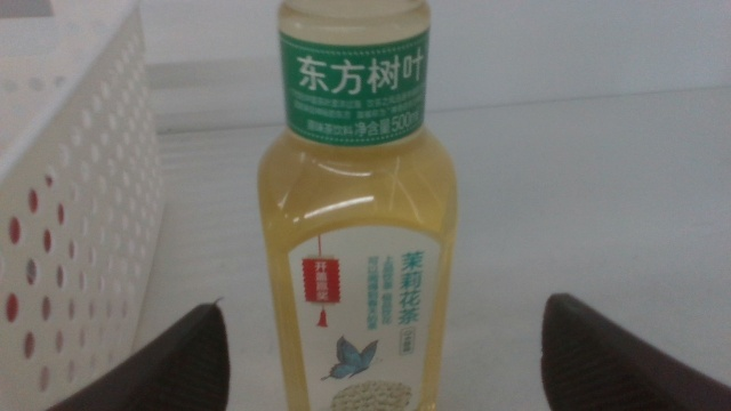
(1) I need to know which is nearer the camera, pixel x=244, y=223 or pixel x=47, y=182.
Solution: pixel x=47, y=182
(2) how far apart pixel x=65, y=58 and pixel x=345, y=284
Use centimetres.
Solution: ~27.2 cm
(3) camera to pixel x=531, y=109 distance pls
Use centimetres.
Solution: ~52.1 cm
